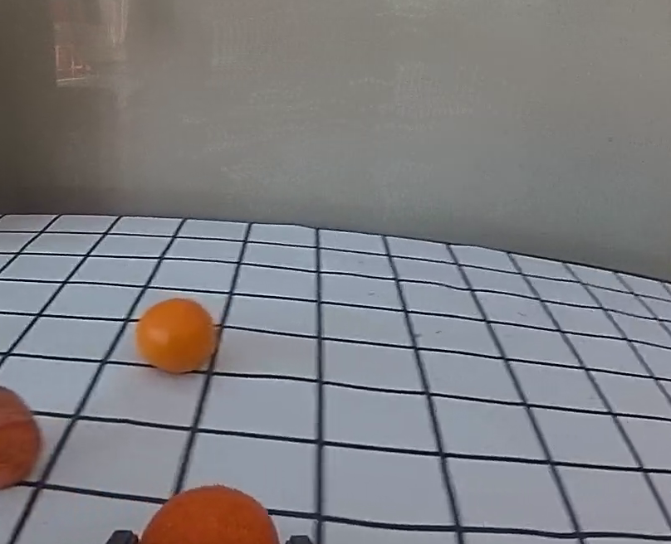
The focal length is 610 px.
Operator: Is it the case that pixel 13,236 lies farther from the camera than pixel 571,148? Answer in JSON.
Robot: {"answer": false}
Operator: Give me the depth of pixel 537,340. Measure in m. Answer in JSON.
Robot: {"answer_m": 0.330}
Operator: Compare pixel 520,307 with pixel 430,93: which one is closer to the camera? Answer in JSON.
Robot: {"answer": "pixel 520,307"}
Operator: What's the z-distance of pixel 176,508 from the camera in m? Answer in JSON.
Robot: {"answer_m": 0.123}
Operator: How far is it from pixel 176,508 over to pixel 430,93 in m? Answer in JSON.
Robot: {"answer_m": 0.381}
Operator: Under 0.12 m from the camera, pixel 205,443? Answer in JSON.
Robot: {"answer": false}
